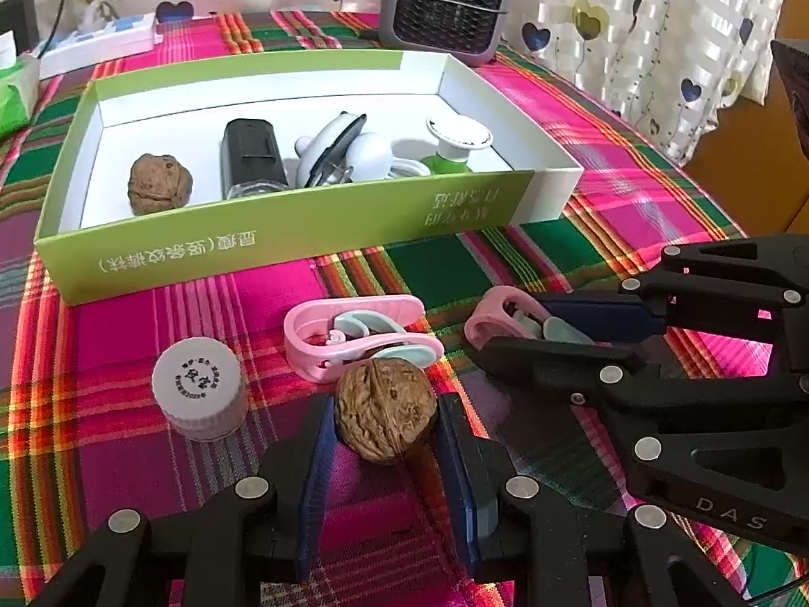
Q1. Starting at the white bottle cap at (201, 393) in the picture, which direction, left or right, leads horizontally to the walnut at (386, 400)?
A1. right

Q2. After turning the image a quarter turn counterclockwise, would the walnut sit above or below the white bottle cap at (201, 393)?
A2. above

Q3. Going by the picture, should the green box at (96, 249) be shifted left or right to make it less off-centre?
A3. right

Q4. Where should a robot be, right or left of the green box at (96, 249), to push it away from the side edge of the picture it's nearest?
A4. left

